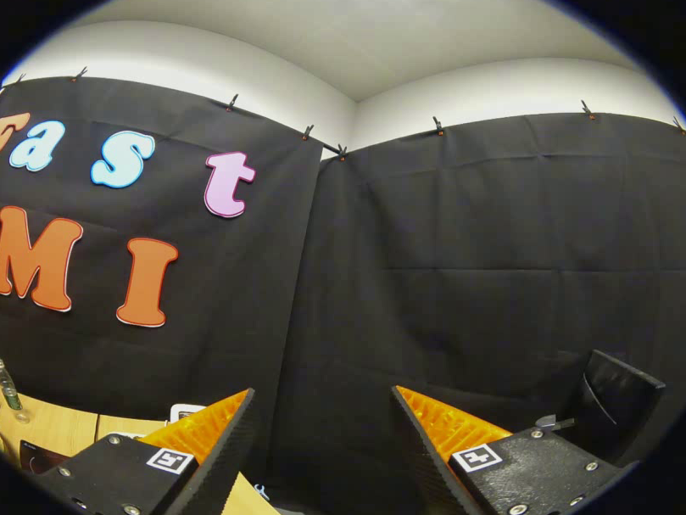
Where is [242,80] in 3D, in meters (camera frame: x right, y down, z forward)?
(-0.639, -1.387, 1.378)

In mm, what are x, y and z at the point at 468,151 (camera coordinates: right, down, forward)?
(396, -378, 726)

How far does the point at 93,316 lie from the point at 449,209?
1.08 metres

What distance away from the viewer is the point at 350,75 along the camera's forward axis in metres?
1.70

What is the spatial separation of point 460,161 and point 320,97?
63.54 inches

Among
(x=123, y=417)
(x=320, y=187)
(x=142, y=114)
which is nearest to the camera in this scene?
(x=123, y=417)

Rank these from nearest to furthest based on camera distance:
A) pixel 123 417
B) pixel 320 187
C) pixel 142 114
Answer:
pixel 123 417 → pixel 142 114 → pixel 320 187

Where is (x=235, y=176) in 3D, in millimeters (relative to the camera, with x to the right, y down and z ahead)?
(-362, -319, 840)

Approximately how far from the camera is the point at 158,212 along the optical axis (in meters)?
0.66

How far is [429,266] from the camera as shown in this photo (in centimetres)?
70.5

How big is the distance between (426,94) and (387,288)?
61.86 inches

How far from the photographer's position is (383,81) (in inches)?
66.66

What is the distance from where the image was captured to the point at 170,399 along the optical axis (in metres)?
0.64

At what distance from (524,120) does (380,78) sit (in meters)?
1.53

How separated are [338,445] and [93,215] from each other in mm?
1095

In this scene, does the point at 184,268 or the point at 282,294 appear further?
the point at 282,294

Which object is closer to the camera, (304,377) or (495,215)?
(495,215)

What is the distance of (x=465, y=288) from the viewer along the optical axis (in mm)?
616

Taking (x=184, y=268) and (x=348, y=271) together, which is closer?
(x=184, y=268)

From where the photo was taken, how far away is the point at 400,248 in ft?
2.58

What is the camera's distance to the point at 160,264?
25.88 inches

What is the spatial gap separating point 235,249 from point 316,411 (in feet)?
2.22

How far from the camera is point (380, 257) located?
82.8 centimetres
